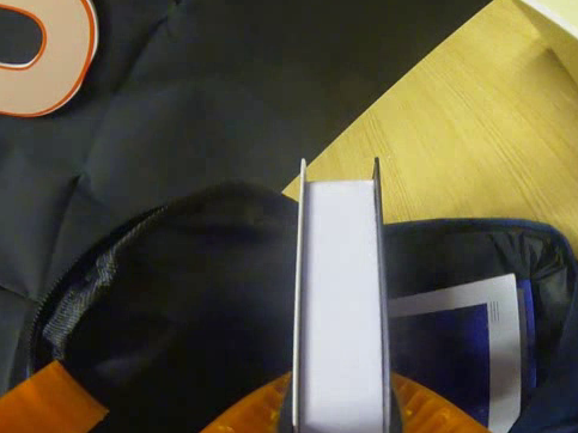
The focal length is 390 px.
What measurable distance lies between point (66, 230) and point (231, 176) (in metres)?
0.324

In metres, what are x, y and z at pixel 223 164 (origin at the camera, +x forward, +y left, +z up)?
(0.627, 0.110, 0.097)

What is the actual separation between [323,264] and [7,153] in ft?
2.036

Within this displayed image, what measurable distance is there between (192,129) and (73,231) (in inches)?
12.17

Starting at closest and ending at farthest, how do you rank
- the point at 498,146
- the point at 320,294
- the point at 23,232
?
the point at 320,294 < the point at 498,146 < the point at 23,232

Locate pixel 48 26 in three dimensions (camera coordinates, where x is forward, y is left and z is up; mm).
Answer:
(342, 298, 255)

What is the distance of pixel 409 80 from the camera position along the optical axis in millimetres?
502

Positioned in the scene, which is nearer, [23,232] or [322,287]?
[322,287]

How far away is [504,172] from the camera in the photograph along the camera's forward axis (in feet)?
1.087

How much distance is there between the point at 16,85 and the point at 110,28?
0.182 m

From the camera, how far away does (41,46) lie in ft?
1.198

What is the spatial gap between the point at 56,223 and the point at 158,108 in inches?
12.17

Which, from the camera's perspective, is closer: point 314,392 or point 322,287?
point 314,392

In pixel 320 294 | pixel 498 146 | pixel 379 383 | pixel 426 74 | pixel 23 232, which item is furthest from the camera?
pixel 23 232

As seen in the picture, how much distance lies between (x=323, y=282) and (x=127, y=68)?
1.459 ft

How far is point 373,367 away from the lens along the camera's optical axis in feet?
0.385

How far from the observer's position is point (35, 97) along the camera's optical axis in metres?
0.438

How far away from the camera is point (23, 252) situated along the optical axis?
0.585 metres

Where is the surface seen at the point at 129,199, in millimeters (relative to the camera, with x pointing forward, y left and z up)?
(658, 291, 35)

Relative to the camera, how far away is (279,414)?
11.1 centimetres

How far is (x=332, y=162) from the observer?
23.81 inches

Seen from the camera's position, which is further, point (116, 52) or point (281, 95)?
point (281, 95)

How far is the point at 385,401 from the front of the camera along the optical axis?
0.108m
